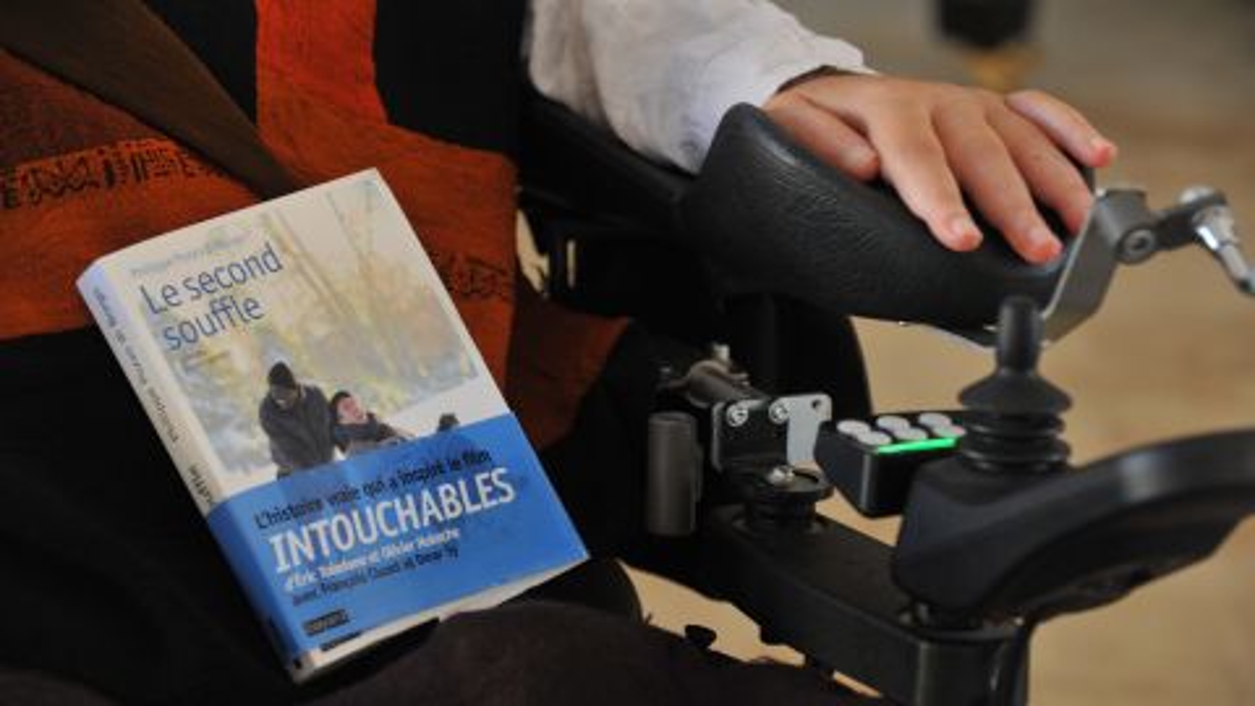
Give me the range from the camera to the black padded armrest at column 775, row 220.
1.34 m.
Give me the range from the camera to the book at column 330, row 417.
1.31 m.
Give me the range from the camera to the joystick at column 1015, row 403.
1.18 m.
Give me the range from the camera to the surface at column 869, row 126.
1.37 m.
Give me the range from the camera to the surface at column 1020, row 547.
1.15 m.
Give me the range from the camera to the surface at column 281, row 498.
1.29 m.
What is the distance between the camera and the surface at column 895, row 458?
1.25 m.
